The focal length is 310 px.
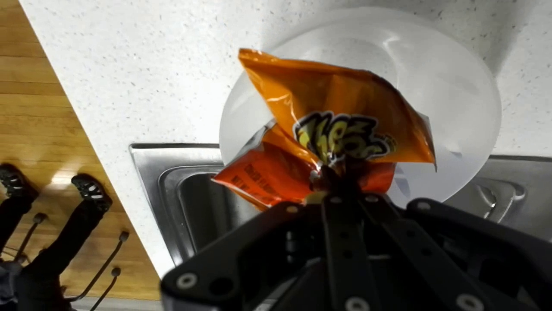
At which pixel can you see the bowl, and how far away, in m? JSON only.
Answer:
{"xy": [461, 99], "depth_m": 0.245}

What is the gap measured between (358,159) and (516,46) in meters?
0.224

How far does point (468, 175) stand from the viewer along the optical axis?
0.270 m

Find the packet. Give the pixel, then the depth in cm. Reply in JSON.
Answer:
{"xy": [341, 90], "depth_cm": 13.5}

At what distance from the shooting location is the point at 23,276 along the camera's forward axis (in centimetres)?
145.4

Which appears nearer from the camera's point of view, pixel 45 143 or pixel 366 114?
pixel 366 114

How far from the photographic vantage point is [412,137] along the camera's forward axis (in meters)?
0.144

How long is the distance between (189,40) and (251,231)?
22.2 cm

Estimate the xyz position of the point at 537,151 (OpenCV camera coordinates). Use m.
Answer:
(0.283, -0.001, 0.344)

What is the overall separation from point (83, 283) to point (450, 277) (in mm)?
3227

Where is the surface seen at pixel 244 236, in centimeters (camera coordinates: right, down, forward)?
(-1.1, 2.8, 10.3)

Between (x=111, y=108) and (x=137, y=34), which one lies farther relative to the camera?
(x=111, y=108)

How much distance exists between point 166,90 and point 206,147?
8.0cm

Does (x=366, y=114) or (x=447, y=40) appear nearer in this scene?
(x=366, y=114)

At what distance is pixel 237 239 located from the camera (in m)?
0.102

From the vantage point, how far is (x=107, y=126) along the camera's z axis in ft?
1.133

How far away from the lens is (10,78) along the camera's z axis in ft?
4.388

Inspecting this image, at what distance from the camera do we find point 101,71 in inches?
11.83

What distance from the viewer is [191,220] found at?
1.534 ft
